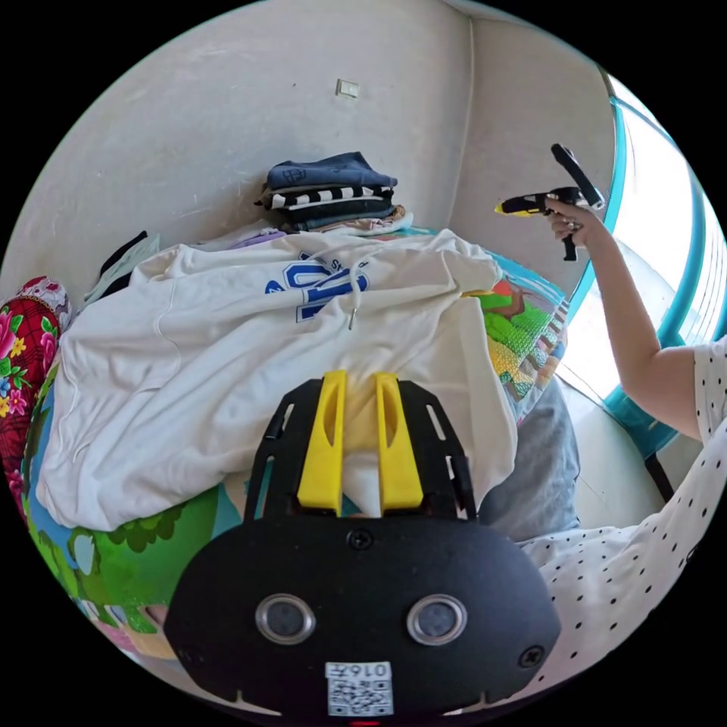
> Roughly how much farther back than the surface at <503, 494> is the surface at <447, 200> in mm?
Estimated 1053 mm.
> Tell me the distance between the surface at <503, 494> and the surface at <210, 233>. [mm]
Straight line: 1425 mm.
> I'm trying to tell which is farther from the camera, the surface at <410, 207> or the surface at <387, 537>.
Looks like the surface at <410, 207>.
